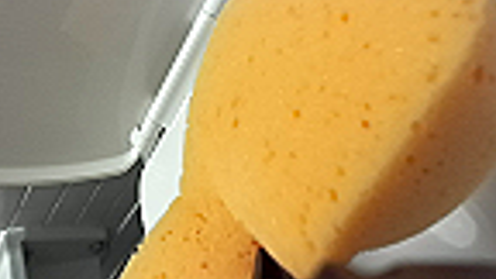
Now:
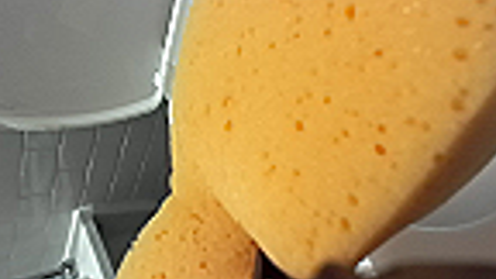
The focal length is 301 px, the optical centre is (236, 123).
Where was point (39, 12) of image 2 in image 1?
out of view
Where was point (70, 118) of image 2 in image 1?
[5, 171]
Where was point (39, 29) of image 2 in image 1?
out of view
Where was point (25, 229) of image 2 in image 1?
out of view
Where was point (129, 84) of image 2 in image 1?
[98, 136]
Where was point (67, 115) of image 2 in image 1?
[1, 166]
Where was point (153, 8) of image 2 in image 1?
[151, 52]
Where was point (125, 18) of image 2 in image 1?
[112, 58]
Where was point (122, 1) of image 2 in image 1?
[112, 36]
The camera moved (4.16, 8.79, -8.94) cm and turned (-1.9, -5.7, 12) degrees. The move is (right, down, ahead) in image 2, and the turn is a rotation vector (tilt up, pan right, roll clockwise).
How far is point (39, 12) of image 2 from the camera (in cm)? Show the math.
Match in image 1: out of view, so can't triangulate
Estimated depth ≈ 34.7 cm
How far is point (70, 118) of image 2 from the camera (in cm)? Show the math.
Match in image 1: (5, 171)
Lens distortion: small
With the camera's turn undone = (5, 171) rotated by (1.9, 5.7, -12) degrees = (63, 199)
Parallax in y = 199 - 118 = 81 px
Pixels from centre = 199 - 123 = 76 px
Depth = (focal length × move down - pixels from centre × move ahead) / parallax = (301 × 8.79 - 76 × (-8.94)) / 81 = (2645.79 - (-679.44)) / 81 = 3325.23 / 81 = 41.1 cm
